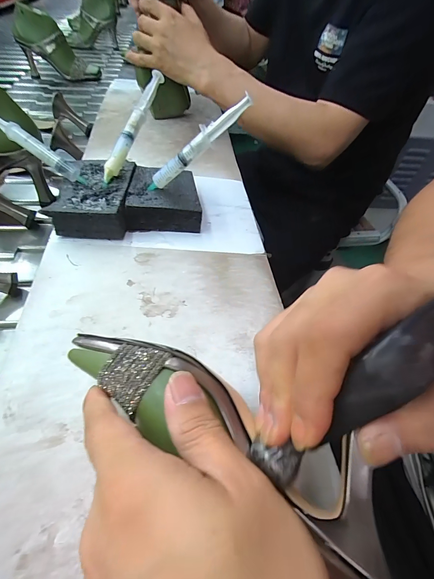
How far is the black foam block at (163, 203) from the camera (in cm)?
36.6
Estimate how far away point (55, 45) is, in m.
0.777
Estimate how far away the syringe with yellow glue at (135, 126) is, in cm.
35.0
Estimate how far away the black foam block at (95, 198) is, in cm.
35.5
